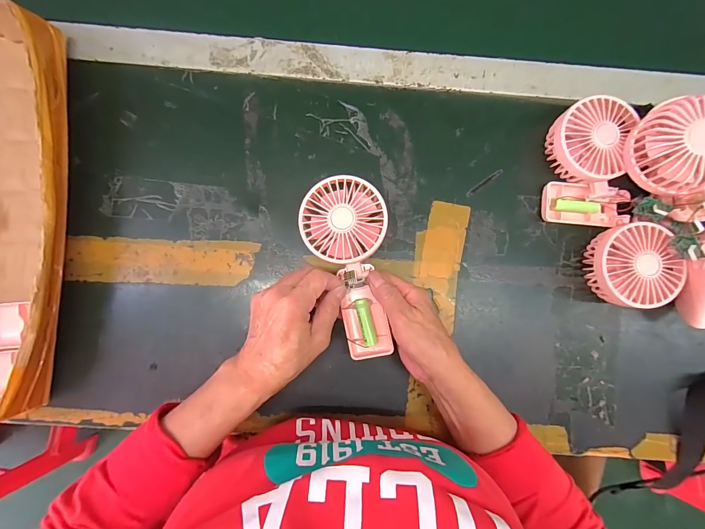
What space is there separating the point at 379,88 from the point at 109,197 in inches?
12.81

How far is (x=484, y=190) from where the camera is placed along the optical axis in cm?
38.2

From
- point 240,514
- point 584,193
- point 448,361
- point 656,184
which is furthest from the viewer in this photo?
point 584,193

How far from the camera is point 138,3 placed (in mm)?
756

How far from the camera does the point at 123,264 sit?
1.192 ft

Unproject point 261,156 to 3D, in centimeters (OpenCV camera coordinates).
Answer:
(-10.3, -12.2, 37.5)

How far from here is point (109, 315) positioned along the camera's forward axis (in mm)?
363

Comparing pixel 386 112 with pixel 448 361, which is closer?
pixel 448 361

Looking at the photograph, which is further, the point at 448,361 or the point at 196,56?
the point at 196,56

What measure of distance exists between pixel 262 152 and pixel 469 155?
0.776ft

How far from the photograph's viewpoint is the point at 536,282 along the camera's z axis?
379mm

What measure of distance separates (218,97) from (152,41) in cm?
9.1

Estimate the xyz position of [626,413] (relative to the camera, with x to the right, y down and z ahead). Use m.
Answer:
(0.308, 0.167, 0.373)

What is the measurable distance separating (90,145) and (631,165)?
1.879ft

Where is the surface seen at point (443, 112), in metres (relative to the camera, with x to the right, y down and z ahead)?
(0.105, -0.175, 0.382)

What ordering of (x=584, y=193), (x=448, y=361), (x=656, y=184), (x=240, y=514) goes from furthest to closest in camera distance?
(x=584, y=193) → (x=656, y=184) → (x=448, y=361) → (x=240, y=514)

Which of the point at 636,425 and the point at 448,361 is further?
the point at 636,425

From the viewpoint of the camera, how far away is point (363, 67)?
0.375 metres

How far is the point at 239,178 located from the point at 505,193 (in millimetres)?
303

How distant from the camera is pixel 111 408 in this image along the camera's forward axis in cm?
35.0

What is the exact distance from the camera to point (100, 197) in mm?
363

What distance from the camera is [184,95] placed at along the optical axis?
0.371 m

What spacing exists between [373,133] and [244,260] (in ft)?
0.673
